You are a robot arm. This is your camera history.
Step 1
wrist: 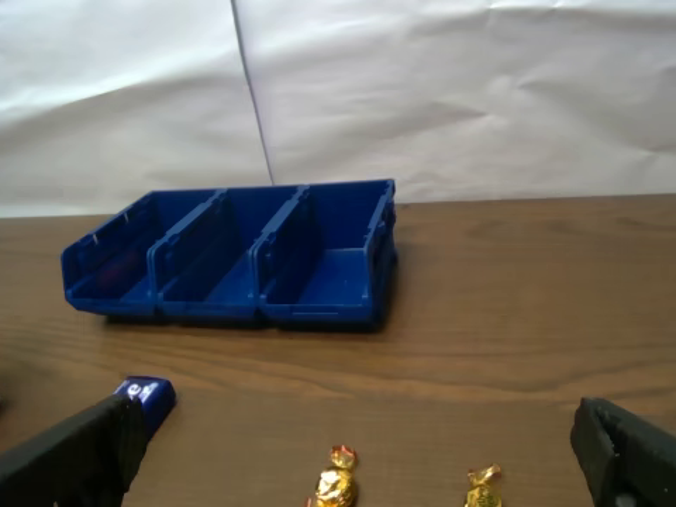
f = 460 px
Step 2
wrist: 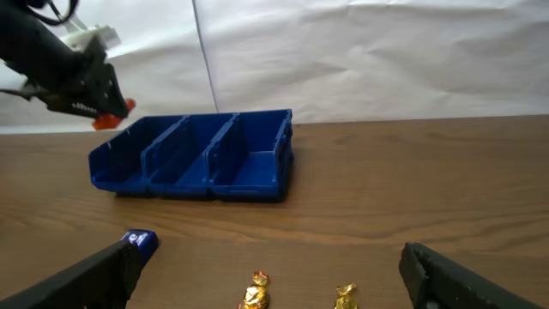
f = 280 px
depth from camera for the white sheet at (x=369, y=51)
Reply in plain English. In this image, the depth of the white sheet at (x=369, y=51) is roughly 51.0cm.
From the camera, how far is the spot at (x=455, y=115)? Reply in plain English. From the lens, the spot at (x=455, y=115) is about 53.9cm away.
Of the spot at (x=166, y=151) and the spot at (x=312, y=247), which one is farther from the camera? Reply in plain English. Of the spot at (x=312, y=247) and the spot at (x=166, y=151), the more distant from the viewpoint is the spot at (x=166, y=151).
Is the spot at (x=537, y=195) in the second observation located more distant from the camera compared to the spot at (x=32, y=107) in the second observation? No
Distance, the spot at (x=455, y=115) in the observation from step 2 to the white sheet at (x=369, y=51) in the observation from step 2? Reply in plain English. A string stretched from the spot at (x=455, y=115) in the observation from step 2 to the white sheet at (x=369, y=51) in the observation from step 2 would measure 21.0cm.
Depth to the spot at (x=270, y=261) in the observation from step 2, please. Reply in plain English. The spot at (x=270, y=261) in the observation from step 2 sits 30.7cm from the camera.
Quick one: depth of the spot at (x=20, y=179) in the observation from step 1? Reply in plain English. The spot at (x=20, y=179) in the observation from step 1 lies at roughly 76.1cm from the camera.
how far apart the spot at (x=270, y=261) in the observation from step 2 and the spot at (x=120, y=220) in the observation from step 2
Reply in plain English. Going straight from the spot at (x=270, y=261) in the observation from step 2 to the spot at (x=120, y=220) in the observation from step 2 covers 24.1cm.
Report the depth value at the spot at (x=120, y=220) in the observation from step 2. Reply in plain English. The spot at (x=120, y=220) in the observation from step 2 sits 40.6cm from the camera.
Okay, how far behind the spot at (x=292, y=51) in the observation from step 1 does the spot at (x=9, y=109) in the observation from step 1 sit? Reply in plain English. From the camera, the spot at (x=9, y=109) in the observation from step 1 is more distant than the spot at (x=292, y=51) in the observation from step 1 by 15.2cm.
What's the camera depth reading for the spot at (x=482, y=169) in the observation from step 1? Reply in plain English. The camera is separated from the spot at (x=482, y=169) in the observation from step 1 by 55.8cm.
